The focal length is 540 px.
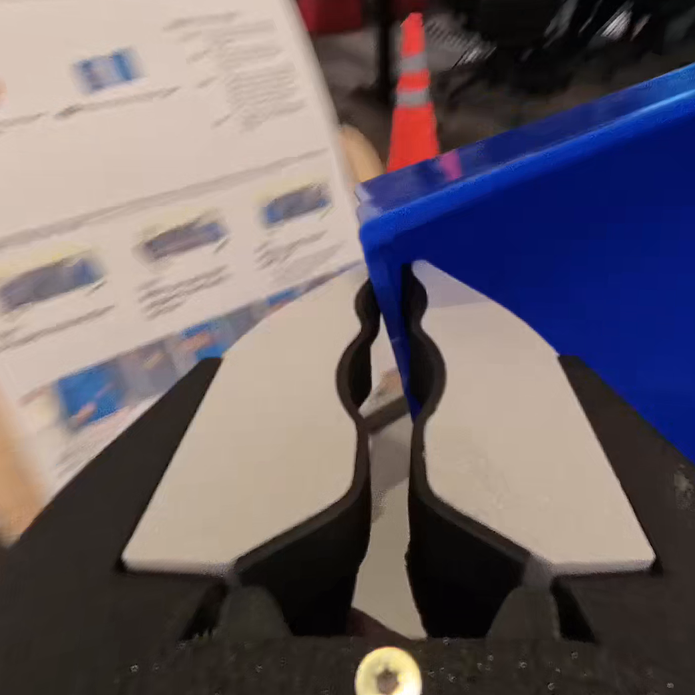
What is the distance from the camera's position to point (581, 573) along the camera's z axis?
2.44 inches

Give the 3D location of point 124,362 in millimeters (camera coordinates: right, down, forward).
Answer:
(-149, 8, 385)

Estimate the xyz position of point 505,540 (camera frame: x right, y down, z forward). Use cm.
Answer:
(2.0, 2.3, 6.6)

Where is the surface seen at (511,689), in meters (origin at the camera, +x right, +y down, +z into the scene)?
(0.015, 0.031, 0.050)

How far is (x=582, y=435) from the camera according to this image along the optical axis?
0.078 meters

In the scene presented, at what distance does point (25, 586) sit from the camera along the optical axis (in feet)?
0.218

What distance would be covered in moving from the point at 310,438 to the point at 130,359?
33.6cm

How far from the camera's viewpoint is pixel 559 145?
102mm

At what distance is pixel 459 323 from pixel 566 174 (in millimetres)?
113

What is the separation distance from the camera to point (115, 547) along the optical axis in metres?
0.069

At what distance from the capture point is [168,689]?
0.053 m

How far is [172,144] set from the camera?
0.376m

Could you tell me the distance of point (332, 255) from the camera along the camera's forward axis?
17.28 inches

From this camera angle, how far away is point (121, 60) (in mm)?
358
